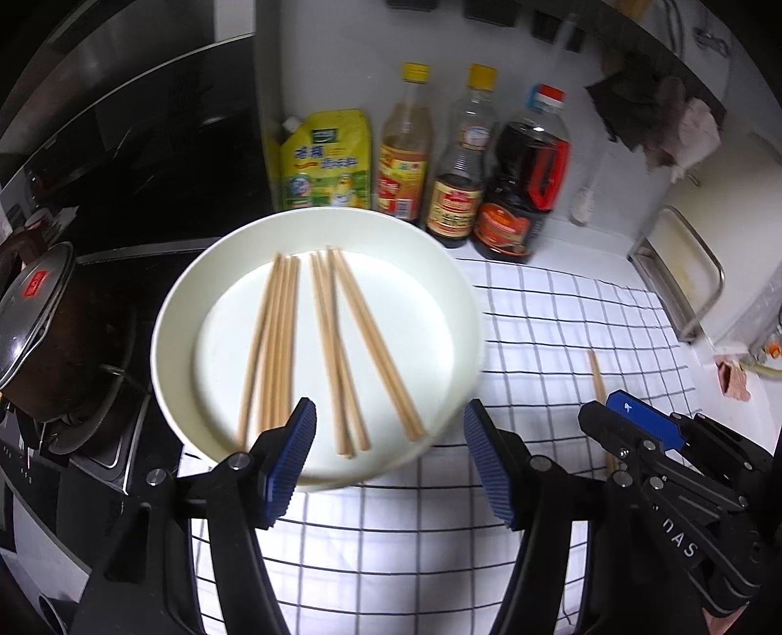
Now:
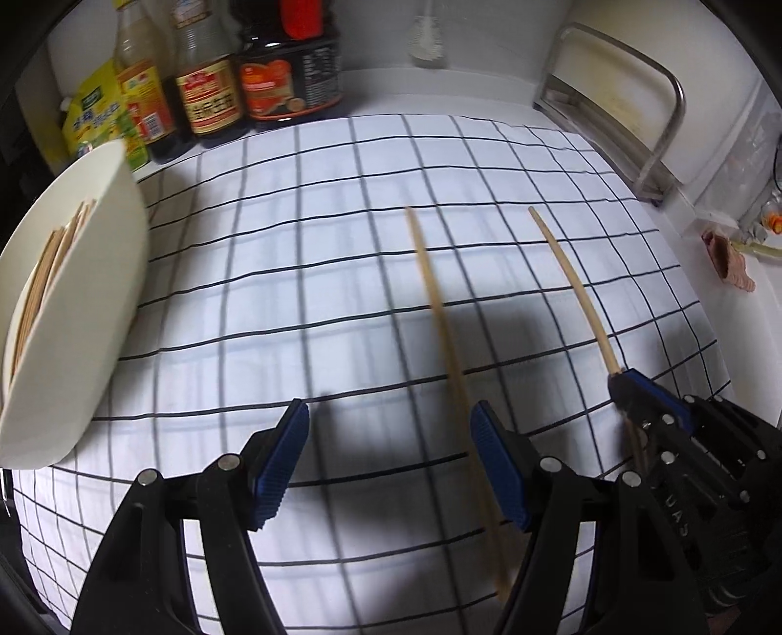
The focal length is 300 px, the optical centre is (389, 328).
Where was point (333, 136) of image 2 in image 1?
[540, 284]
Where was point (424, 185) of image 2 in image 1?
[585, 333]
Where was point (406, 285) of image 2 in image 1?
[584, 391]
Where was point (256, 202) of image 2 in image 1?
[505, 321]
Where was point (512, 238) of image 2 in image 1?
[620, 371]
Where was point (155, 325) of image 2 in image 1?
hidden
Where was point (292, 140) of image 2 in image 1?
[518, 278]
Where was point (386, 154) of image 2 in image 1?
[568, 307]
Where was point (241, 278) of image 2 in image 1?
[512, 372]
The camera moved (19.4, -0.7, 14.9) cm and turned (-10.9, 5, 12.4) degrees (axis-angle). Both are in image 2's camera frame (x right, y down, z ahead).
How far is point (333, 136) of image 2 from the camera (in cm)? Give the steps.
Match in image 1: (540, 284)
Lens distortion: too large to triangulate
Depth by eye ≈ 20.8 cm
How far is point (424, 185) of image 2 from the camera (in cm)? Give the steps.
Match in image 1: (585, 333)
Lens distortion: too large to triangulate
Depth by eye ≈ 19.9 cm
